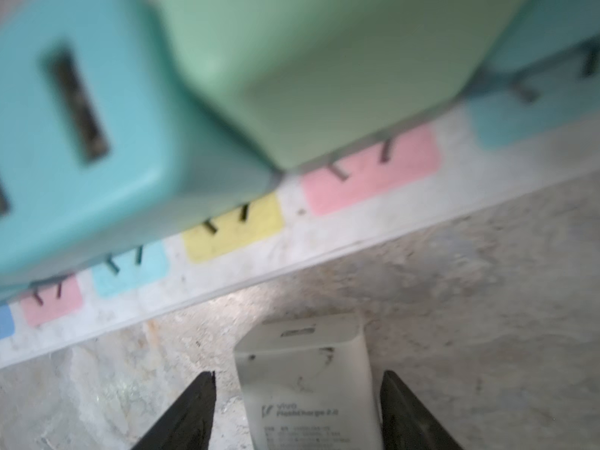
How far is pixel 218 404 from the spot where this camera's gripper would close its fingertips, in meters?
0.05

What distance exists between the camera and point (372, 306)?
0.324 feet

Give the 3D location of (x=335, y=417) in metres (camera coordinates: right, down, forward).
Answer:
(0.011, 0.056, 0.076)

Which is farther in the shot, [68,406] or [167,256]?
[68,406]

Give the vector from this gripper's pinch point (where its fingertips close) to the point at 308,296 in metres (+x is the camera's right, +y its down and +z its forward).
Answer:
(0.005, -0.027, 0.012)

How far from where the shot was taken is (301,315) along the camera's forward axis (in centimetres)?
10.5

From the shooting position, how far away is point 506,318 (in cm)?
8.9

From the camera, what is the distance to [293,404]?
0.08 metres

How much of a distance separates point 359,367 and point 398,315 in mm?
30

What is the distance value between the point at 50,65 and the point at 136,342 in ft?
0.40

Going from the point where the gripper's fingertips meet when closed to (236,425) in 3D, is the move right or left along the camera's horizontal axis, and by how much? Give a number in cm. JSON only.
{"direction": "left", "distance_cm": 2.8}

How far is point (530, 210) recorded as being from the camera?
8.7 centimetres

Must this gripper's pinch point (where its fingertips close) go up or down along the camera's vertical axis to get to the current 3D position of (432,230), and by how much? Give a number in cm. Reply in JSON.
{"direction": "up", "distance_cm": 5.3}

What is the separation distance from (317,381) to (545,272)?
8.3 centimetres

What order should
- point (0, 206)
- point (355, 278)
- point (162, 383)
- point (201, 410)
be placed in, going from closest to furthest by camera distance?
1. point (0, 206)
2. point (201, 410)
3. point (355, 278)
4. point (162, 383)

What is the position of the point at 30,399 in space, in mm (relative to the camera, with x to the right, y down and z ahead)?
(-168, 101, 147)

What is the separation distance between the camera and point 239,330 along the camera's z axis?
0.11 meters

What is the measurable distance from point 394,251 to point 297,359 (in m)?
0.05

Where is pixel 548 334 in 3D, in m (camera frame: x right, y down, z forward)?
(0.085, 0.035, 0.086)

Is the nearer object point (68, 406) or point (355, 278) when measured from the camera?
point (355, 278)

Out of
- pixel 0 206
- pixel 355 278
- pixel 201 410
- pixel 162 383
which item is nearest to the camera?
pixel 0 206

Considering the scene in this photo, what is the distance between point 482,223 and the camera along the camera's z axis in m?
0.09

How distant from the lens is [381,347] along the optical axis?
0.10m

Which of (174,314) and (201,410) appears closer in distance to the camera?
(201,410)

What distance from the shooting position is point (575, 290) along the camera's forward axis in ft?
0.28

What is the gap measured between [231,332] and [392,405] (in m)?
0.07

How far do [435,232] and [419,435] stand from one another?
0.06 meters
